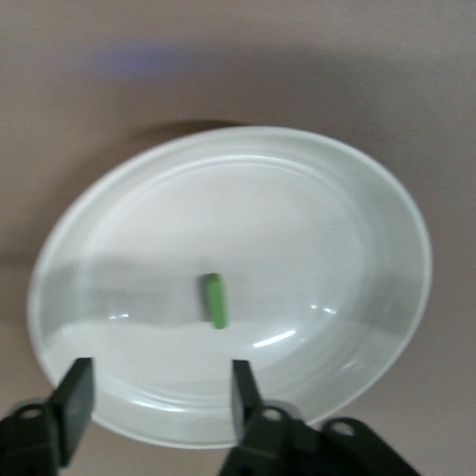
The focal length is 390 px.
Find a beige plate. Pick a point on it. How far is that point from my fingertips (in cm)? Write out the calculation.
Where the fingertips would meet: pixel (164, 379), depth: about 16.4 cm
Beige plate: pixel (316, 249), depth: about 19.9 cm
Ahead = object depth - fingertip depth = 19.9 - 16.4 = 3.5 cm
Right of the fingertips: about 7.7 cm
Down from the fingertips: about -5.5 cm
Total distance = sqrt(ahead^2 + right^2 + down^2) = sqrt(3.5^2 + 7.7^2 + (-5.5)^2) = 10.1 cm
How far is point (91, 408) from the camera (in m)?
0.15
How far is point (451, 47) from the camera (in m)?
0.16
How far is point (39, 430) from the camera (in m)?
0.11
